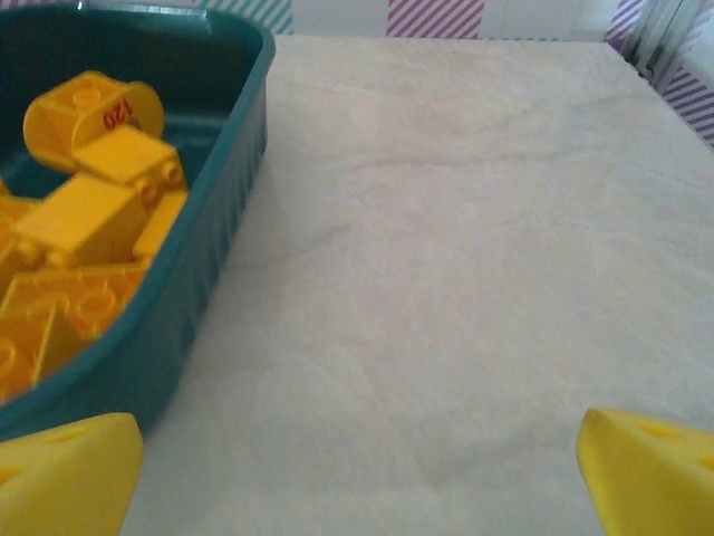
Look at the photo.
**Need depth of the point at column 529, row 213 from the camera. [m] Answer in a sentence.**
By my estimate, the point at column 529, row 213 is 0.238 metres from the camera.

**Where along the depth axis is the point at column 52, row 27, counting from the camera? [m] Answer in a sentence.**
Looking through the camera, the point at column 52, row 27 is about 0.238 metres away.

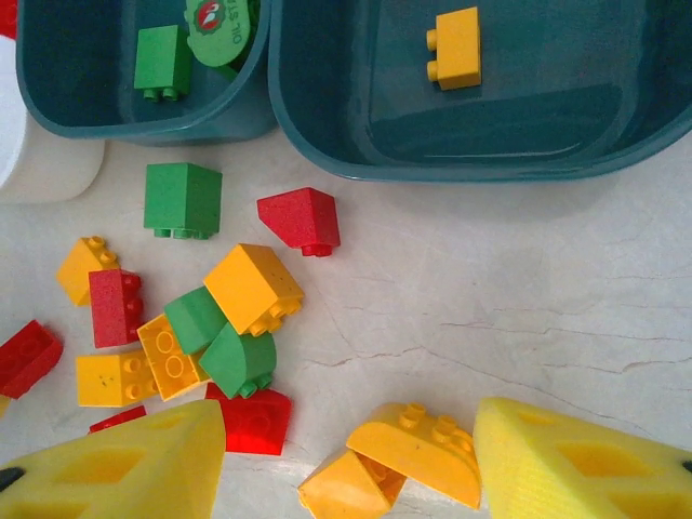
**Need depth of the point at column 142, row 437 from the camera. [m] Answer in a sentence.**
By my estimate, the point at column 142, row 437 is 0.073 metres from the camera.

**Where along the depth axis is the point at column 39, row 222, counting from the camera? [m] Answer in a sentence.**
Looking through the camera, the point at column 39, row 222 is about 0.335 metres away.

